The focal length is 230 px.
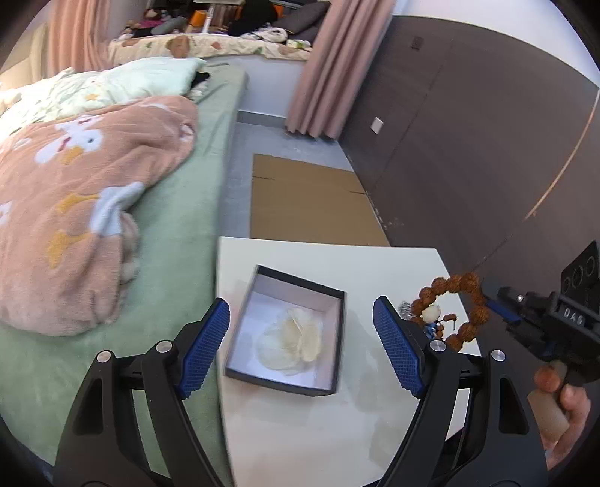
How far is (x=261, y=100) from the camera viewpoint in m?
1.46

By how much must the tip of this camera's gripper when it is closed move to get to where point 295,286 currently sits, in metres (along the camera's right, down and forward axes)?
(-0.005, 0.017, 0.127)

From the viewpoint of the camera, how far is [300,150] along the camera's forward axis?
59.64 inches

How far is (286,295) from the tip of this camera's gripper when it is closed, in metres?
0.15

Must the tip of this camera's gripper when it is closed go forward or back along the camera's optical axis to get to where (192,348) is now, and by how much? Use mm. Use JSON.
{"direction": "back", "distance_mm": 58}

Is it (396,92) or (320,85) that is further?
(320,85)

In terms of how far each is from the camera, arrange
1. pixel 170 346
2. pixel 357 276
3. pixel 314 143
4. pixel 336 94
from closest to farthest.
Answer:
pixel 170 346
pixel 357 276
pixel 336 94
pixel 314 143

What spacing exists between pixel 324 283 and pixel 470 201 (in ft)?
2.39

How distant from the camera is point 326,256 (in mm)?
361

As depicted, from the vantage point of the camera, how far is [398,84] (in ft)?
3.39

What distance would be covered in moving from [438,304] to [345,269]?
7.84 inches

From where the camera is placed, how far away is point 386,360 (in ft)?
0.90

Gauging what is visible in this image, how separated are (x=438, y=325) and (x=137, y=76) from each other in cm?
102.3

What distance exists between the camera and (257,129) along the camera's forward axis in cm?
154.7

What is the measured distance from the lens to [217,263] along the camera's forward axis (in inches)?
12.51

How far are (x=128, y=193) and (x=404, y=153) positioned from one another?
1.17 metres

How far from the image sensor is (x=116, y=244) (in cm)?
21.9

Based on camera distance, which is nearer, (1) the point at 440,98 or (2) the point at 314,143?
(1) the point at 440,98

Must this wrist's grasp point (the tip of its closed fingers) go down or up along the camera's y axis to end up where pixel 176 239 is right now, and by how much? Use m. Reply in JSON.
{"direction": "up", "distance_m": 0.035}

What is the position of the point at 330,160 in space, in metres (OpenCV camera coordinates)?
(0.215, -0.552, 1.527)

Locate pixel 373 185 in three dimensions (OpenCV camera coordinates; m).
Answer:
(0.439, -0.324, 1.300)

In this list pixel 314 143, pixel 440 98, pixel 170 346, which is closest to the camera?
pixel 170 346

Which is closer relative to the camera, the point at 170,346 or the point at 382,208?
the point at 170,346

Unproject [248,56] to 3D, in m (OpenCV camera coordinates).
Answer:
(-0.348, -1.241, 1.162)

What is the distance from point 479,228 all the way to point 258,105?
1.60 metres

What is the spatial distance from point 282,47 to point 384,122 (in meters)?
0.87

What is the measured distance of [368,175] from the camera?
53.22 inches
